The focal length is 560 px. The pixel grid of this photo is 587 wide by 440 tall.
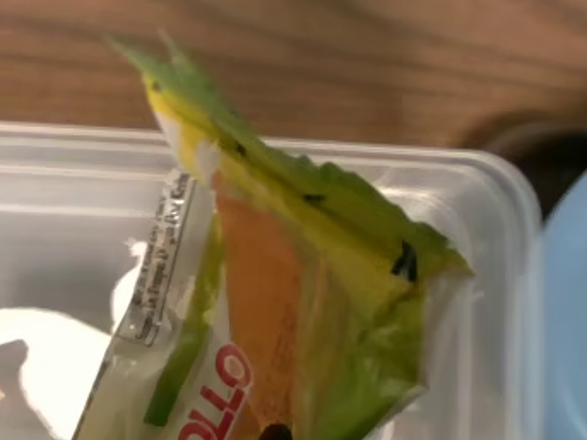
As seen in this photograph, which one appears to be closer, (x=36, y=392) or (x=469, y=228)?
(x=36, y=392)

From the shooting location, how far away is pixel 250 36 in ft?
0.881

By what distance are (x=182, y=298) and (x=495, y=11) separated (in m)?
0.238

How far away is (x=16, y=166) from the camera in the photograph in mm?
252

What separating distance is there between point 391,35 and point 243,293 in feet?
0.676

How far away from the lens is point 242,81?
0.265 m

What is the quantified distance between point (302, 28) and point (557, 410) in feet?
0.697

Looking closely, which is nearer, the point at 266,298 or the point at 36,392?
the point at 266,298

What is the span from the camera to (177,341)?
0.104m

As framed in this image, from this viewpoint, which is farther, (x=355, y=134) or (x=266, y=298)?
(x=355, y=134)

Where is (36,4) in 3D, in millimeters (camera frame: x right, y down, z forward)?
(-120, -101, 266)

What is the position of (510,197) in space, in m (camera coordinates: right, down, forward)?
(0.101, -0.010, 0.258)

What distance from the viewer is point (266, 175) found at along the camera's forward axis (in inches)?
3.65

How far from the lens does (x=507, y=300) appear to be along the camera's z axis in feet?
0.805

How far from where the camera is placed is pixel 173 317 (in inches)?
4.14

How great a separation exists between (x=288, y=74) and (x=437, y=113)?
0.073 meters

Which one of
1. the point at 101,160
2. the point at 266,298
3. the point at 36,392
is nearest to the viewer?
the point at 266,298

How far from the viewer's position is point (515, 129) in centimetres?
26.7

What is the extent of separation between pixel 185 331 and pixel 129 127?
0.175 m

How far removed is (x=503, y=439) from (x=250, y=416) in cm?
18.8

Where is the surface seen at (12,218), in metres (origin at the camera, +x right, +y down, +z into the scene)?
(-0.125, -0.001, 0.249)

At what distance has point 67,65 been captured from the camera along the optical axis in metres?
0.262

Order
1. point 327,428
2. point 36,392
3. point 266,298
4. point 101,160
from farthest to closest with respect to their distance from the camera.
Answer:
point 101,160
point 36,392
point 266,298
point 327,428
